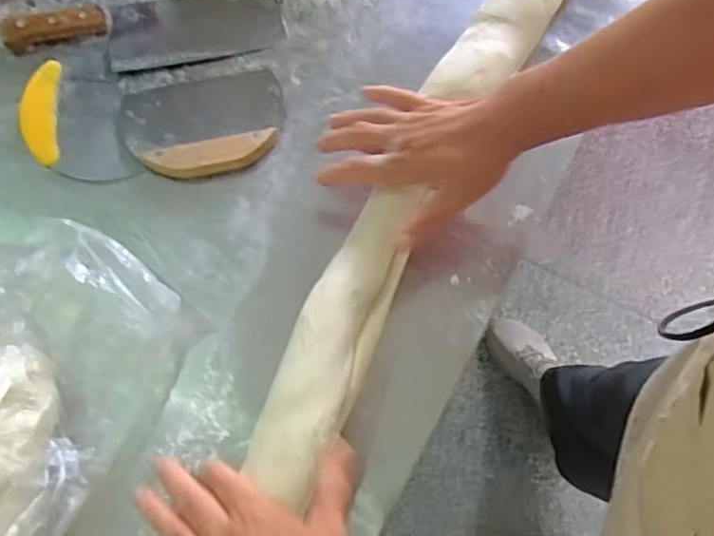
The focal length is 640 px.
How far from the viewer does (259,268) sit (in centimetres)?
56.7

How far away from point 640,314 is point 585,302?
11.4 centimetres

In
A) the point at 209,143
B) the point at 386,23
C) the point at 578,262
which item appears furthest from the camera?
the point at 578,262

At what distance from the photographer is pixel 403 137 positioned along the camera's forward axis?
516mm

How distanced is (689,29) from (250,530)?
40.4 centimetres

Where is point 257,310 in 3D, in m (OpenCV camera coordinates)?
(-0.086, 0.037, 0.556)

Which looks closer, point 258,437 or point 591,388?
point 258,437

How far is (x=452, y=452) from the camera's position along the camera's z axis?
126.3 centimetres

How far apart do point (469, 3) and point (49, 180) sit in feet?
1.507

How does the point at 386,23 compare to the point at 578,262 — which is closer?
the point at 386,23

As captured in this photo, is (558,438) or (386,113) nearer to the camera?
(386,113)

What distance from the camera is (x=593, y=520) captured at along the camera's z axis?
119.5 cm

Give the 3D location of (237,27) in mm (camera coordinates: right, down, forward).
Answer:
(-122, -247, 653)

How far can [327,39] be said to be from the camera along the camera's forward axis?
65.3cm

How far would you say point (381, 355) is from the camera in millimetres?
553

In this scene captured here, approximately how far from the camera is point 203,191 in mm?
592

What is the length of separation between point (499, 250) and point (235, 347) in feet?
0.822

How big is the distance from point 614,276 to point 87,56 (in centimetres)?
115.5

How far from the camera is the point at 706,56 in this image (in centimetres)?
37.7

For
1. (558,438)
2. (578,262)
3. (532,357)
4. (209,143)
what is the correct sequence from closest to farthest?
(209,143)
(558,438)
(532,357)
(578,262)

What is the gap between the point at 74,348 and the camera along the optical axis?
1.727 ft

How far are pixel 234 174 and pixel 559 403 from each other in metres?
0.721

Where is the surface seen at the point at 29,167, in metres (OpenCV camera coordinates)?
(-0.312, -0.095, 0.604)
